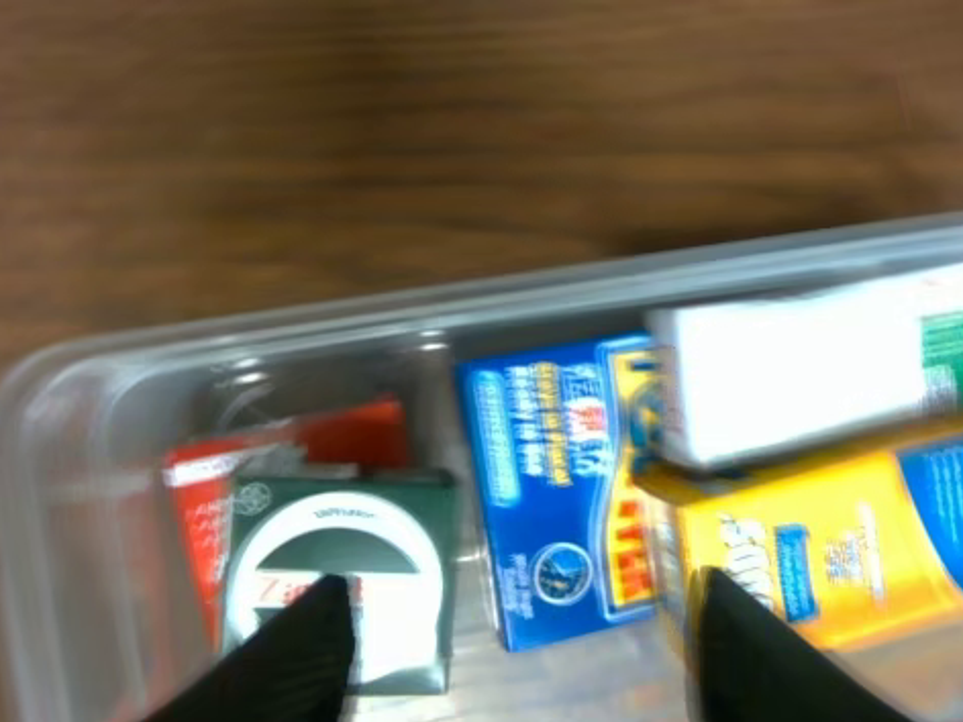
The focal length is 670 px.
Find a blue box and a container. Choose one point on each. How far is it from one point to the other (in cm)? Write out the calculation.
Blue box: pixel (560, 400), depth ≈ 22.0 cm
Container: pixel (103, 639), depth ≈ 22.5 cm
Offset in the image plane ≈ 17.6 cm
Depth offset = 22.5 − 22.0 = 0.5 cm
Straight-line distance = √(offset in the image plane² + depth offset²) = √(17.6² + 0.5²) = 17.6 cm
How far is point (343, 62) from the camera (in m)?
0.239
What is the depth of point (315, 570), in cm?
18.0
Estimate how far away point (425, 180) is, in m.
0.244
